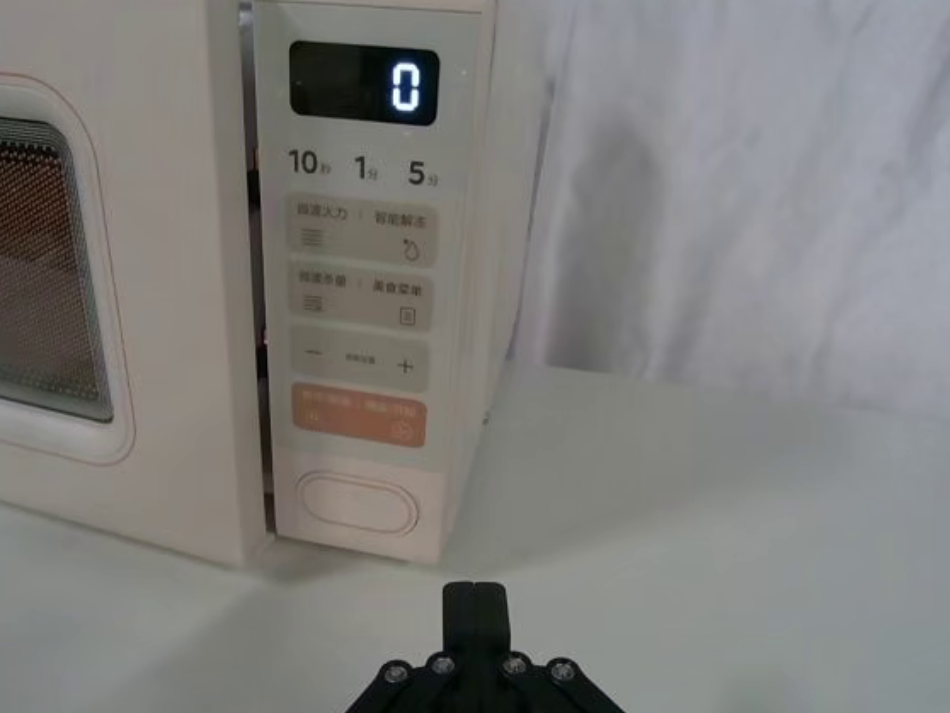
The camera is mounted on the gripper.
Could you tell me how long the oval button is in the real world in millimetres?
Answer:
Approximately 56 millimeters
